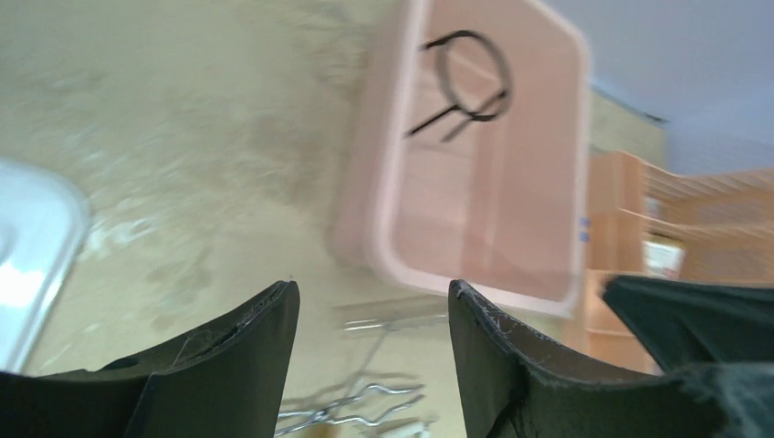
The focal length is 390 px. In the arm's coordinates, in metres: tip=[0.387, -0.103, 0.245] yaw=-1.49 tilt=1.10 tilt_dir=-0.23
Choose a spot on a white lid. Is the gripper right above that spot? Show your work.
White lid: pixel (44, 210)
Spot straight below the gripper: (246, 291)
Gap right in the image ~ -0.141 m
Gap up in the image ~ 0.054 m
Image right, in the arm's axes = (cos(yaw), sin(yaw)) = (cos(-1.49), sin(-1.49)) = (0.081, -0.997)
Image up, in the arm's axes = (-sin(yaw), cos(yaw)) = (0.997, 0.081)
Move = gap right * image right + gap up * image up = -0.141 * (0.081, -0.997) + 0.054 * (0.997, 0.081) = (0.042, 0.145) m
New position = tip + move = (0.387, -0.103) + (0.042, 0.145) = (0.429, 0.042) m
Length of the move = sqrt(0.042**2 + 0.145**2) = 0.151 m
Lined up (within 0.02 m)? 0.151 >= 0.02, so no
